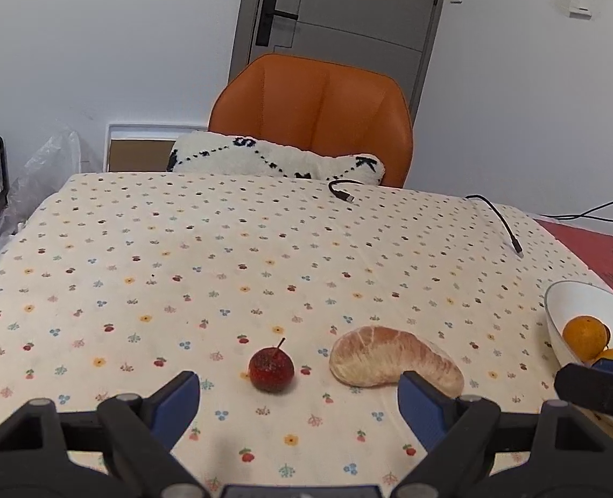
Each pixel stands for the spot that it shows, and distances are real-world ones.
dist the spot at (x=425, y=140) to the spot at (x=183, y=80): 1.10 metres.
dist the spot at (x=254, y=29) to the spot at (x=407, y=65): 0.72 metres.
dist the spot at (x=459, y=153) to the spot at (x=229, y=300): 1.47 metres.
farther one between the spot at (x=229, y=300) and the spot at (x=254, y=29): The spot at (x=254, y=29).
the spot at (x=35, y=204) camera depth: 1.31 metres.
